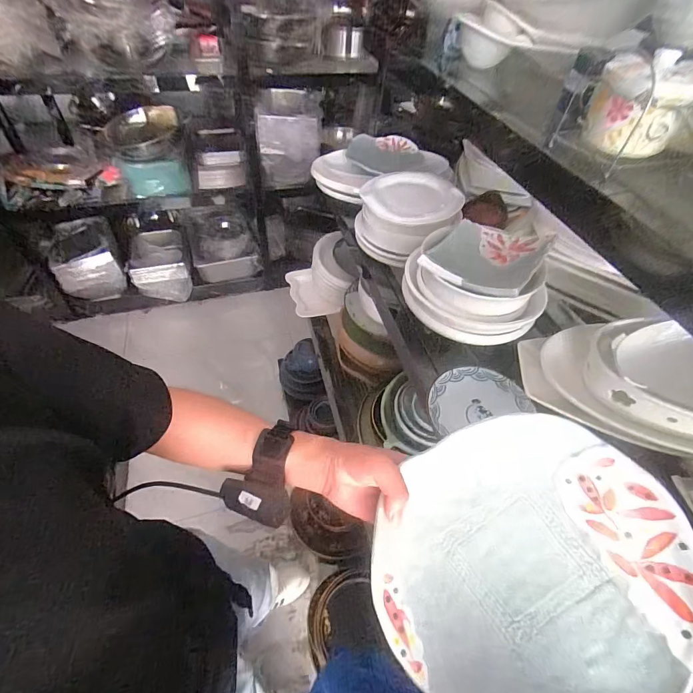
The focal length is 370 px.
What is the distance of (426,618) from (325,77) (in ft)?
5.853

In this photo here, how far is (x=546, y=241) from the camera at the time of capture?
0.640 meters

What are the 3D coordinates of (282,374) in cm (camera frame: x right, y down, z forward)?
(-28.1, 12.5, 164.9)

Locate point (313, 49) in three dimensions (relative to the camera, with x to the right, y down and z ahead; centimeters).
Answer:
(-13.3, -120.1, 151.1)

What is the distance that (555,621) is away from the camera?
1.012 ft

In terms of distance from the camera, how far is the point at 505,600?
0.318 meters

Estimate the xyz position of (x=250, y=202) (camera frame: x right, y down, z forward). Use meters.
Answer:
(-0.516, -0.773, 2.001)

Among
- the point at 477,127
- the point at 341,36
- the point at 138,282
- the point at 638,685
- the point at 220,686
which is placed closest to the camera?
the point at 638,685

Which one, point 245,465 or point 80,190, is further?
point 80,190

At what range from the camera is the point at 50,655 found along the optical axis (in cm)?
19.0

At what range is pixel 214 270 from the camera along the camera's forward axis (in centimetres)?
215.8

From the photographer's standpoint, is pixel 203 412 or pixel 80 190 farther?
pixel 80 190

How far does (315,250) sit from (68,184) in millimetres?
1272

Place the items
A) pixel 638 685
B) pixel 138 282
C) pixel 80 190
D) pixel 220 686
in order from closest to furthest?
1. pixel 638 685
2. pixel 220 686
3. pixel 80 190
4. pixel 138 282

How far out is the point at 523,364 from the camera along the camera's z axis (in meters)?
0.678

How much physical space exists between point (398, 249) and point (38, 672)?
0.747m

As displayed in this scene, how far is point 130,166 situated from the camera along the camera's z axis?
171.1 centimetres

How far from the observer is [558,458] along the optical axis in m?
0.328

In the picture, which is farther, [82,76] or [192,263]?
[192,263]

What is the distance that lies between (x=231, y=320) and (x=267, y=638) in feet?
5.156

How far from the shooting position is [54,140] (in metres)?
2.157

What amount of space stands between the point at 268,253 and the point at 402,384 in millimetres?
1603

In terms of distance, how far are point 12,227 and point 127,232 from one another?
67.6 cm
